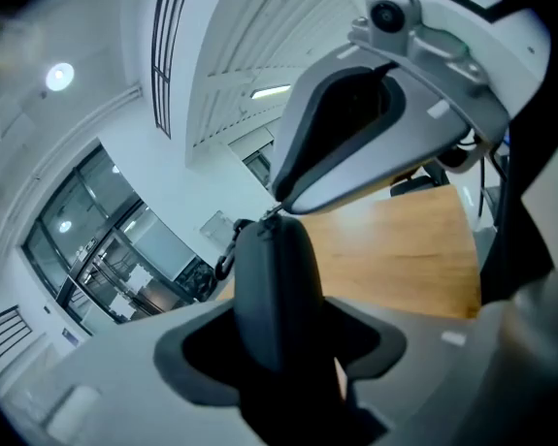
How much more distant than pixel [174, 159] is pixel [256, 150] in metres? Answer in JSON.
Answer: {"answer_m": 1.3}
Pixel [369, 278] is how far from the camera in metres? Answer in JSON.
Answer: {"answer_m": 0.3}
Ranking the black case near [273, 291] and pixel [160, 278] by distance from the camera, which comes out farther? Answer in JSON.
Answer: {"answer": "pixel [160, 278]"}
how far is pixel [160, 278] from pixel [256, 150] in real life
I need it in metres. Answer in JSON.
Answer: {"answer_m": 3.9}
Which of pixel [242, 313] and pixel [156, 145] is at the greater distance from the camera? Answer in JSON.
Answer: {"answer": "pixel [156, 145]"}
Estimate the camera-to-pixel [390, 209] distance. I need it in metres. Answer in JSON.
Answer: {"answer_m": 0.4}
